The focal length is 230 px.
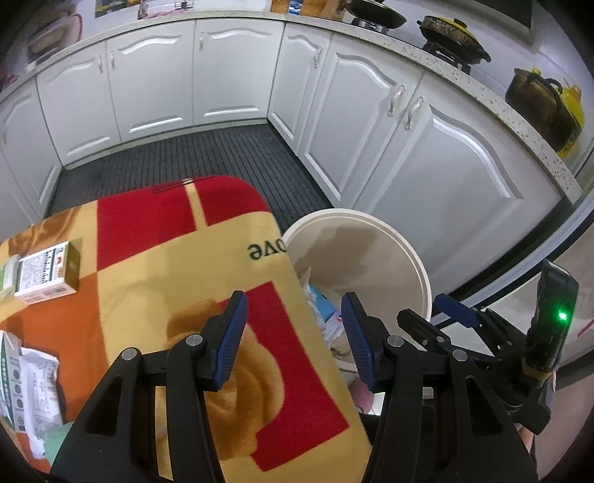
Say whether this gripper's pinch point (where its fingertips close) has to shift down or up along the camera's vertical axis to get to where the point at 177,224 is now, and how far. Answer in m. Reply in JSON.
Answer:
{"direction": "up", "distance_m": 0.055}

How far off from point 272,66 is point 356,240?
1.179 meters

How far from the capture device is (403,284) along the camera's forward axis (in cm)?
38.9

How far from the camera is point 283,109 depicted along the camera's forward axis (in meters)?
1.104

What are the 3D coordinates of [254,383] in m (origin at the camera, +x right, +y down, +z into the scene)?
(-0.033, 0.117, 0.162)

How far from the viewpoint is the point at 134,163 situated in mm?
960

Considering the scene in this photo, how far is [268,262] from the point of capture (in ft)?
0.750

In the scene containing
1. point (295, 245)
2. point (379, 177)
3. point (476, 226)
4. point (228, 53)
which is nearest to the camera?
point (295, 245)

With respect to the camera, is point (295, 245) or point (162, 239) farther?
point (295, 245)

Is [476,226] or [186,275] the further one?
[476,226]

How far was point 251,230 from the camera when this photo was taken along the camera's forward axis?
244mm

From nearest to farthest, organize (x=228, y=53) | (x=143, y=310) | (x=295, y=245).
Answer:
1. (x=143, y=310)
2. (x=295, y=245)
3. (x=228, y=53)

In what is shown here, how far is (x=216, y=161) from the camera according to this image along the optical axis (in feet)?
3.507

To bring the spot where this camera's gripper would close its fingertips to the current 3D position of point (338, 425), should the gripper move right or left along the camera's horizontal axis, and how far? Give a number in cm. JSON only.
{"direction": "right", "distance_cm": 3.9}

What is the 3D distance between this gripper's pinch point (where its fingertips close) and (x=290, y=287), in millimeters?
91

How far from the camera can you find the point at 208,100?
3.422 ft

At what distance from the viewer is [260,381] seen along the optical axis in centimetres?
16.4

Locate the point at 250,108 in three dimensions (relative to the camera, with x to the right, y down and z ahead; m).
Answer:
(-0.267, -0.829, 1.218)

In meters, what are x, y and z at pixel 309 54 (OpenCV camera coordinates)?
(0.066, -0.831, 0.751)

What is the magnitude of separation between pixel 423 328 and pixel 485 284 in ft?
1.535

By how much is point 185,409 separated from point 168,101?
1.365m

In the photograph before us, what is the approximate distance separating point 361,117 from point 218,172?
699 millimetres

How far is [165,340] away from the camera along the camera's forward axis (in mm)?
163

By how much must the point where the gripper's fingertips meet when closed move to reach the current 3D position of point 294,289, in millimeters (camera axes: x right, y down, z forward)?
(1, 11, 91)

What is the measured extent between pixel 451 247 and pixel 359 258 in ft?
0.930

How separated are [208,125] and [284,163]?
558 mm

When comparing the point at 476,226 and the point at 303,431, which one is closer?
the point at 303,431
